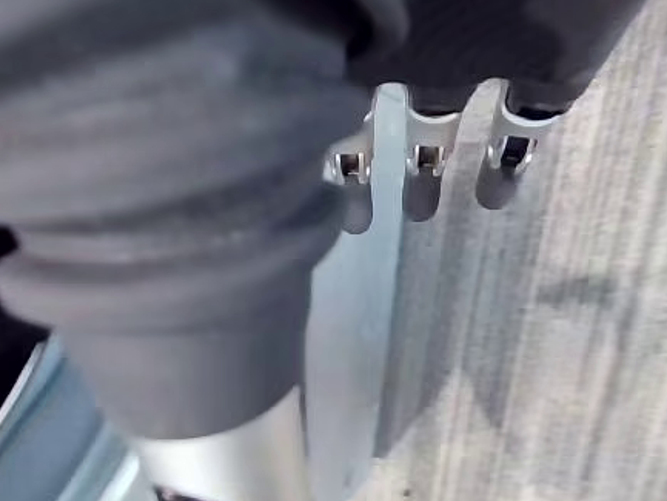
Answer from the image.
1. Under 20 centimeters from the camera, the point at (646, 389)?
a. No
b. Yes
a
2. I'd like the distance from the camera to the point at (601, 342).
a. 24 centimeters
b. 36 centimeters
b
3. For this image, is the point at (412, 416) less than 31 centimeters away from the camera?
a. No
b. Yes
a
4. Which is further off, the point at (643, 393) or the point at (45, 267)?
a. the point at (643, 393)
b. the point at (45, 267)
a
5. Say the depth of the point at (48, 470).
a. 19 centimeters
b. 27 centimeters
a
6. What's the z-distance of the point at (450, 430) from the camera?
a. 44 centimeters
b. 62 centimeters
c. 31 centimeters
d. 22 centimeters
a
